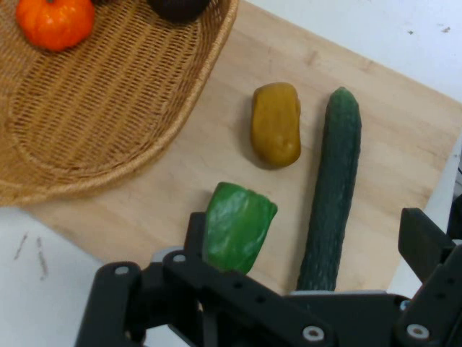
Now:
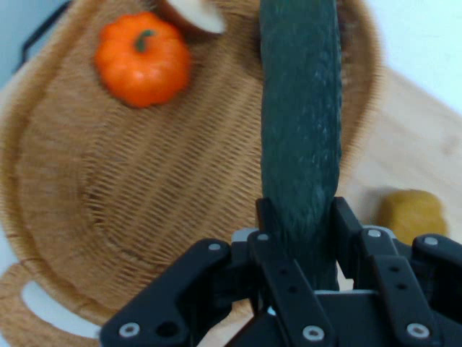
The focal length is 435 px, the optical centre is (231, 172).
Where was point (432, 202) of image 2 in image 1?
[287, 87]
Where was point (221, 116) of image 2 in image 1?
[123, 54]
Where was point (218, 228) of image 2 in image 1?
[123, 135]
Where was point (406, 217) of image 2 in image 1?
[265, 98]
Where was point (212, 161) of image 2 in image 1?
[117, 88]
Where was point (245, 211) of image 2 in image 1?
[145, 121]
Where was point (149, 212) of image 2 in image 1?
[65, 130]
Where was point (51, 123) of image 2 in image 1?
out of view
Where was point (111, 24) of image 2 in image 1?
out of view
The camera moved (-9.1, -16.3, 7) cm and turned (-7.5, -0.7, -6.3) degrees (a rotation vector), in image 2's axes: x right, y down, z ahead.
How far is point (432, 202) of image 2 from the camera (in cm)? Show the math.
Same point in image 1: (287, 87)
Lens distortion: small
Corrected for the turn = (287, 87) rotated by (7.5, 0.7, 6.3) degrees = (307, 33)
Shift in y = 33 - 202 = -169 px
Pixels from centre = 33 - 172 = -139 px
Depth = (focal length * move down - pixels from centre * move ahead) / shift = (435 * (-16.3) - (-139) * 7) / (-169) = (-7090.5 - (-973)) / (-169) = -6117.5 / (-169) = 36.2 cm
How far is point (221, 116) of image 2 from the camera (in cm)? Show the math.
Same point in image 1: (123, 54)
Lens distortion: small
Corrected for the turn = (123, 54) rotated by (7.5, 0.7, 6.3) degrees = (141, -21)
Shift in y = -21 - 116 = -137 px
Pixels from centre = -21 - 172 = -193 px
Depth = (focal length * move down - pixels from centre * move ahead) / shift = (435 * (-16.3) - (-193) * 7) / (-137) = (-7090.5 - (-1351)) / (-137) = -5739.5 / (-137) = 41.9 cm
